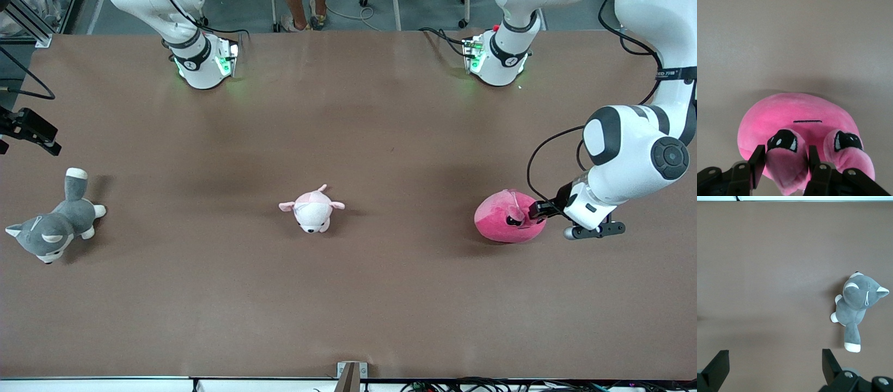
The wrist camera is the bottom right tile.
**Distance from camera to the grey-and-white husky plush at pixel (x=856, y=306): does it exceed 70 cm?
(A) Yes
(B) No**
B

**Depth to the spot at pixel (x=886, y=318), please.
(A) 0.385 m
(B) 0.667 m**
B

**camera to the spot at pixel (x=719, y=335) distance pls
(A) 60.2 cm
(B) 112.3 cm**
A

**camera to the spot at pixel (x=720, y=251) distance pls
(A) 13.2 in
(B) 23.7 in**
B

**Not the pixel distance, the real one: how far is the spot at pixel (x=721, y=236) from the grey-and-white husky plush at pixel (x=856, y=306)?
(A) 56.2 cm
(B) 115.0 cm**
A

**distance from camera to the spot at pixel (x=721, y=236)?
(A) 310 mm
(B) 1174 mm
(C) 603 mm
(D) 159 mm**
C

